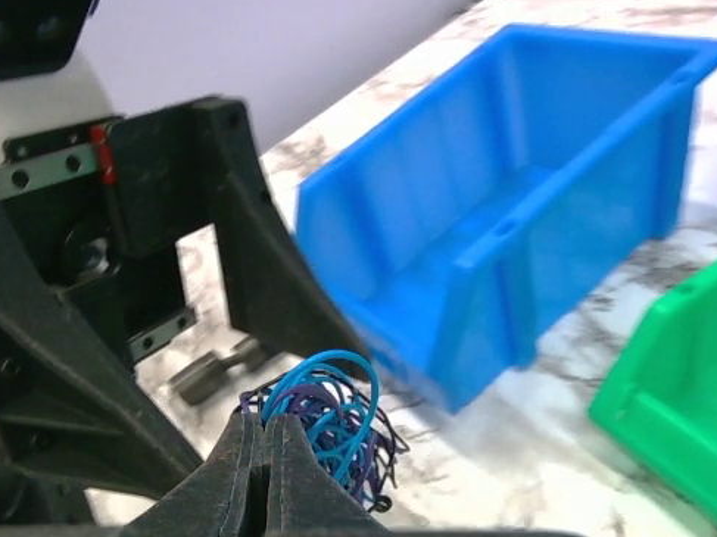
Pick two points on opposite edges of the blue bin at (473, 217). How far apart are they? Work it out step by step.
Actual size ≈ 17.3 cm
Edges: (450, 71), (606, 274)
Size in the image = √((606 − 450)² + (274 − 71)²) = 256 px
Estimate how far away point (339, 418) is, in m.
0.18
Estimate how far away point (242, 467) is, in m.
0.10
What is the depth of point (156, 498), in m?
0.18
